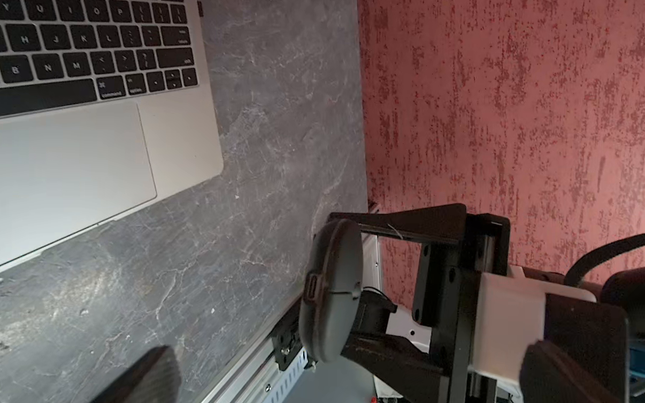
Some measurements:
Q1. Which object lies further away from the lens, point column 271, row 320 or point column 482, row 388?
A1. point column 271, row 320

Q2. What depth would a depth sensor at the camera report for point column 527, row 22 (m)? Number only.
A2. 0.579

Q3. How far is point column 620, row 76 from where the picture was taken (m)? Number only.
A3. 0.542

